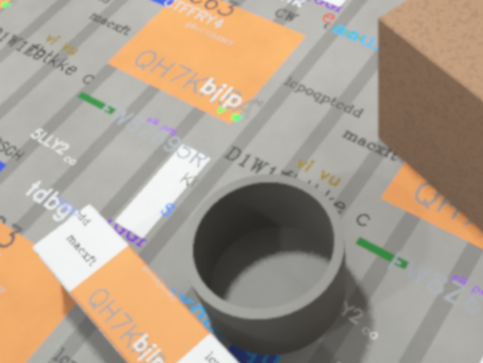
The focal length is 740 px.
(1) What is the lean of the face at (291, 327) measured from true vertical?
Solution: about 1°
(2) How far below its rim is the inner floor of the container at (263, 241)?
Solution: about 3.9 cm
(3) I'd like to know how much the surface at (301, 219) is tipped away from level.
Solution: about 88°
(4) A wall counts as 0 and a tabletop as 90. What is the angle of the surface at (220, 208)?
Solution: about 1°
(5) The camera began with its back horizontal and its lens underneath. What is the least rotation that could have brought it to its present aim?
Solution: about 35°
